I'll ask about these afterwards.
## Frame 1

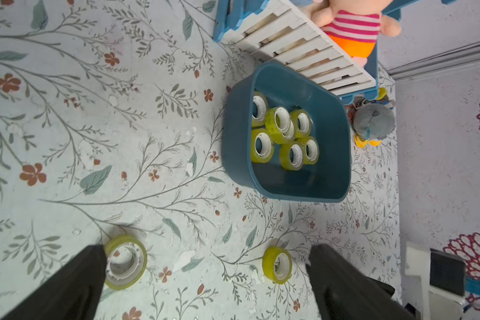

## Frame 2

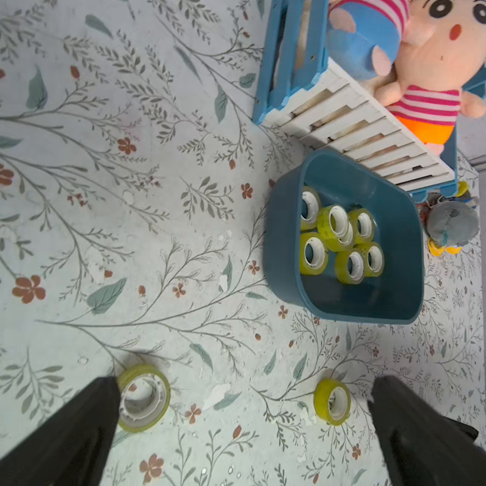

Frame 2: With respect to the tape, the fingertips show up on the right side of the frame.
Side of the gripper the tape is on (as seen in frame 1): left
